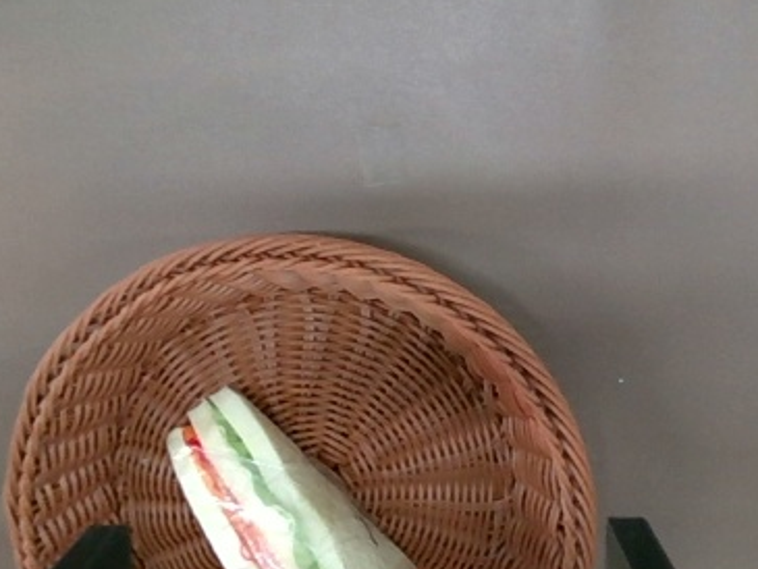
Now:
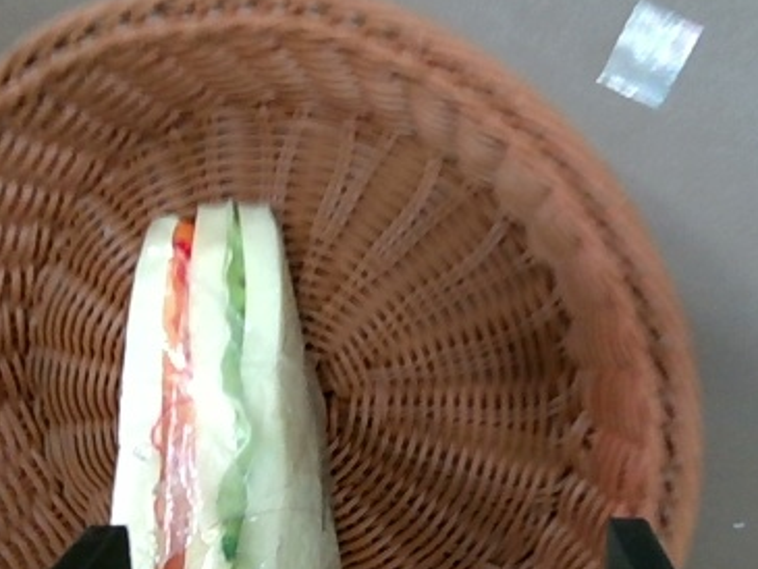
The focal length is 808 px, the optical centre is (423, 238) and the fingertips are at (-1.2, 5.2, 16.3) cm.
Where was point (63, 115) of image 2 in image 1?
[75, 414]
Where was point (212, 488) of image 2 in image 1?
[290, 559]
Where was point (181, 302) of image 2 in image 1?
[212, 473]
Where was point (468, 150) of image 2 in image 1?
[319, 280]
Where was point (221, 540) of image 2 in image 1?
out of view
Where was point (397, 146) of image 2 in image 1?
[277, 302]
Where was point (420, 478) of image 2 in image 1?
[421, 479]
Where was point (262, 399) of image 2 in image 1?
[288, 495]
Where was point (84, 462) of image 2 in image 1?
out of view
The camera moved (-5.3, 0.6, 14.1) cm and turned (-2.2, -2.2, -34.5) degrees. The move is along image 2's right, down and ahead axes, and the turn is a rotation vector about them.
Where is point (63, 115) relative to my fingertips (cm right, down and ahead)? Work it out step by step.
In image 1: (75, 414)
Lens distortion: small
Without the rotation = (75, 414) rotated by (2.2, 2.2, 34.5) degrees = (82, 167)
Disparity in y = 167 - 115 = 52 px
Pixels from centre = 167 - 238 = -71 px
Depth = (focal length * move down - pixels from centre * move ahead) / disparity = (808 * 0.6 - (-71) * 14.1) / 52 = (484.8 - (-1001.1)) / 52 = 1485.9 / 52 = 28.6 cm
Right of the camera = (x - centre x) * depth / focal length = (63 - 423) * 28.6 / 808 = -12.7 cm
Down from the camera = (y - centre y) * depth / focal length = (115 - 238) * 28.6 / 808 = -4.4 cm
Offset = (right, down, depth) - fingertips = (-12.7, -4.4, 28.6) - (-1.2, 5.2, 16.3) = (-11.5, -9.6, 12.3) cm
Between the fingers? no
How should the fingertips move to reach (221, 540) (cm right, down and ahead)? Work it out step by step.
In image 1: out of view, so can't triangulate
Depth ~ 21.8 cm
Right of the camera = (x - centre x) * depth / focal length = (221 - 423) * 21.8 / 808 = -5.5 cm
Down from the camera = (y - centre y) * depth / focal length = (540 - 238) * 21.8 / 808 = 8.1 cm
Offset = (right, down, depth) - fingertips = (-5.5, 8.1, 21.8) - (-1.2, 5.2, 16.3) = (-4.3, 2.9, 5.5) cm
Between the fingers? no
